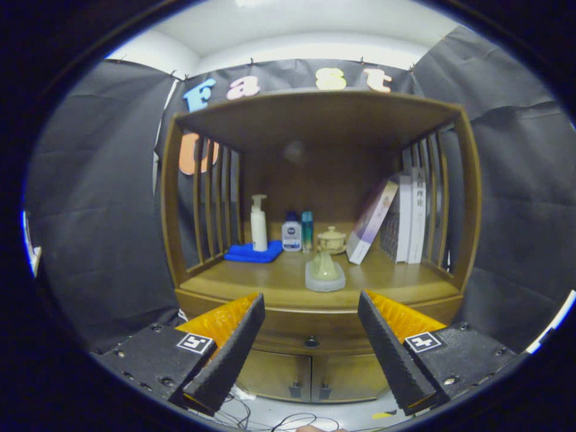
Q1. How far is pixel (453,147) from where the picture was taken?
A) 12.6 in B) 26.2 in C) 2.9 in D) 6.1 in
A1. B

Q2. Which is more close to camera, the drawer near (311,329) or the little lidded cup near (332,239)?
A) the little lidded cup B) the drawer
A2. B

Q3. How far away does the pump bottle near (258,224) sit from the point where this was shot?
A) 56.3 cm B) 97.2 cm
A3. A

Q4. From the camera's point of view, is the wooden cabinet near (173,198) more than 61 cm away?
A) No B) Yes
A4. A

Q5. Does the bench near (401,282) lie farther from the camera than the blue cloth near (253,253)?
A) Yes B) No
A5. B

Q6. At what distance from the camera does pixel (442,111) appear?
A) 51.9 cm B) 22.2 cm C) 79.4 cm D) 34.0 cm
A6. B

